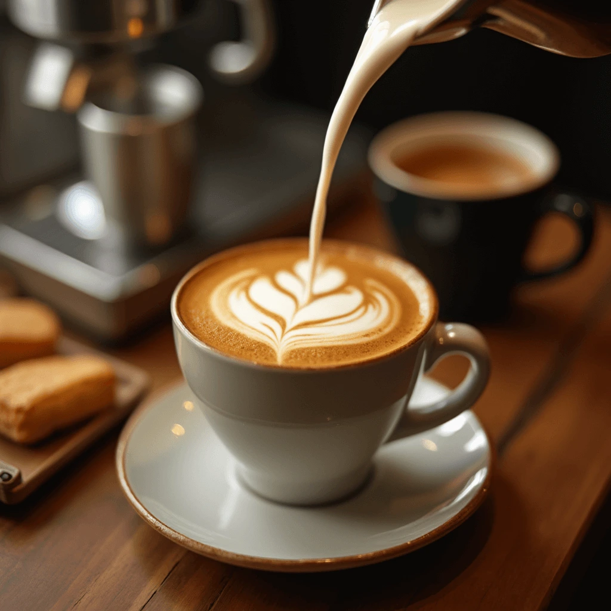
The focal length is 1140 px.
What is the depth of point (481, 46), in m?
0.75
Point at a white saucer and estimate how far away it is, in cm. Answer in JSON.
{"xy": [294, 534], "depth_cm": 43.3}
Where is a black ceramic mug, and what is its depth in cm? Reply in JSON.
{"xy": [474, 213], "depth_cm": 55.5}
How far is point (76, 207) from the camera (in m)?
0.65
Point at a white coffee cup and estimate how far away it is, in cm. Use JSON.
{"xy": [323, 408], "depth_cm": 41.4}
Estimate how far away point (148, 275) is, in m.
0.57
